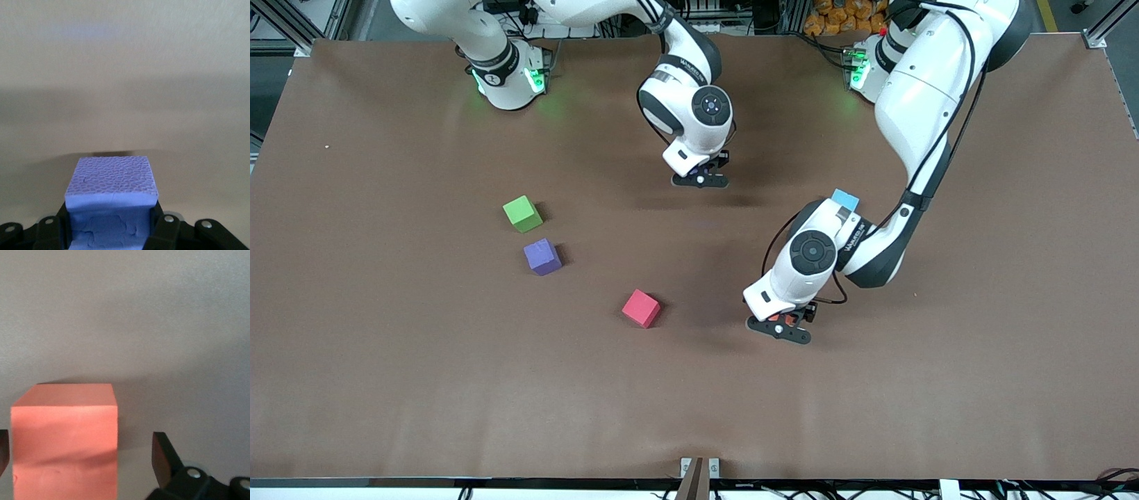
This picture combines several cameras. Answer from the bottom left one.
What's the fingertip-to-target distance if the target is the orange block at x=64, y=431? Roughly is fine.
=> 1 inch
